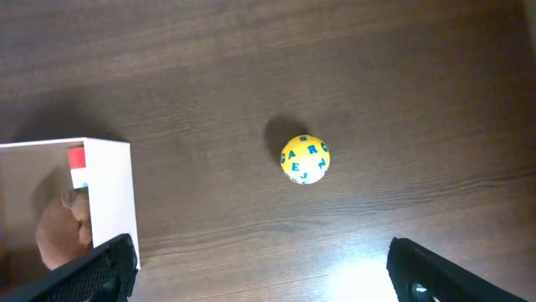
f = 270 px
Question: If the gripper were lined up over the brown toy but meant to reach the ball, which way should it shift in the image, right or left?
Answer: right

Question: Looking from the camera, where would a wedge on the ball stop it from drifting sideways into the brown toy, left or right?
Answer: left

